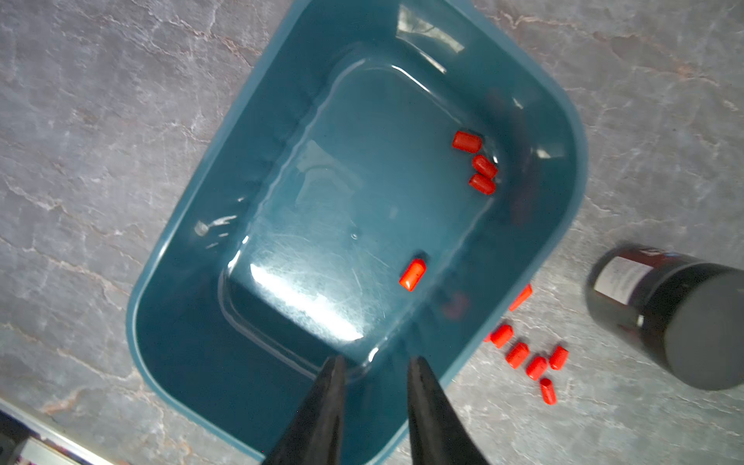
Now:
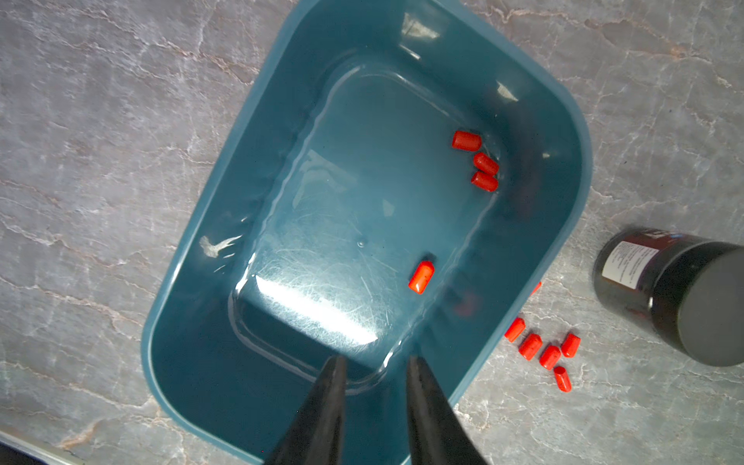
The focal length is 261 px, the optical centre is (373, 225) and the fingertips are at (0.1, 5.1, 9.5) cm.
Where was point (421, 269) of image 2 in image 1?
[412, 267]
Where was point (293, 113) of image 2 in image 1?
[296, 100]
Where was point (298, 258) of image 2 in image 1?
[292, 244]
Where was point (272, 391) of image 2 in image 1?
[254, 373]
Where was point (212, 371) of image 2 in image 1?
[196, 347]
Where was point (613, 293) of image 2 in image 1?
[605, 308]
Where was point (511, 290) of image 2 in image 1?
[497, 293]
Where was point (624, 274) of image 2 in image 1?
[616, 289]
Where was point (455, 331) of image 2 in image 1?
[441, 331]
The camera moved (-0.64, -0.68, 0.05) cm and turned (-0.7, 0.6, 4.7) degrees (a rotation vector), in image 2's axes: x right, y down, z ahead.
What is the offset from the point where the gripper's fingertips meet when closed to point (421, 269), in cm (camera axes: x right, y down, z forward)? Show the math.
In image 1: (412, 267)
Lens distortion: small
With the camera's turn undone = (412, 267) rotated by (0.7, -0.6, -4.7) degrees = (412, 260)
Disparity in x = 412 - 421 = -9 px, too small to triangulate
Depth by eye ≈ 19.5 cm
Right of the camera ≈ 3.5 cm
Down from the camera ≈ 3.1 cm
From the fingertips = (right, down, depth) - fingertips = (3.5, 3.1, 19.5) - (0.1, 5.1, 9.5) = (3.4, -2.0, 10.0) cm
Between the fingers? no
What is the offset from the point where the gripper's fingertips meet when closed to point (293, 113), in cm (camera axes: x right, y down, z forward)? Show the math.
In image 1: (296, 100)
Lens distortion: small, but non-square pixels can throw off triangulation
Depth by eye ≈ 15.5 cm
Right of the camera ≈ -4.8 cm
Down from the camera ≈ -6.2 cm
From the fingertips = (right, down, depth) - fingertips = (-4.8, -6.2, 15.5) - (0.1, 5.1, 9.5) = (-4.9, -11.3, 6.0) cm
Between the fingers? no
